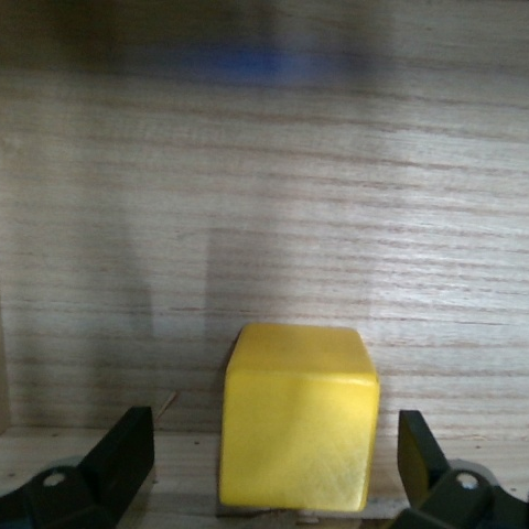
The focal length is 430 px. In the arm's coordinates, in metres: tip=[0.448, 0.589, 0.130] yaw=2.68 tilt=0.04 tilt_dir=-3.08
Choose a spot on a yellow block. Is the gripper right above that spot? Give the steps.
Yellow block: pixel (301, 386)
Going straight down, the gripper lands at: (279, 421)
Gap right in the picture ≈ 0.008 m
Gap up in the picture ≈ 0.024 m
Picture right, in the arm's axes = (cos(yaw), sin(yaw)) = (cos(2.68), sin(2.68)) = (-0.895, 0.445)
Picture up, in the arm's axes = (-sin(yaw), cos(yaw)) = (-0.445, -0.895)
Move = gap right * picture right + gap up * picture up = 0.008 * (-0.895, 0.445) + 0.024 * (-0.445, -0.895) = (-0.018, -0.018) m
Target = tip + move = (0.448, 0.589) + (-0.018, -0.018) = (0.430, 0.571) m
Distance to move = sqrt((-0.018)^2 + (-0.018)^2) = 0.025 m
Lined up (within 0.02 m)? 0.025 >= 0.02, so no
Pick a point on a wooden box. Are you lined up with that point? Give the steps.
Wooden box: pixel (423, 175)
Going straight down, the gripper lands at: (279, 421)
Gap right in the picture ≈ 0.061 m
Gap up in the picture ≈ 0.094 m
Picture right, in the arm's axes = (cos(yaw), sin(yaw)) = (cos(2.68), sin(2.68)) = (-0.895, 0.445)
Picture up, in the arm's axes = (-sin(yaw), cos(yaw)) = (-0.445, -0.895)
Move = gap right * picture right + gap up * picture up = 0.061 * (-0.895, 0.445) + 0.094 * (-0.445, -0.895) = (-0.096, -0.057) m
Target = tip + move = (0.448, 0.589) + (-0.096, -0.057) = (0.352, 0.532) m
Distance to move = sqrt((-0.096)^2 + (-0.057)^2) = 0.112 m
Lined up (within 0.02 m)? 0.112 >= 0.02, so no
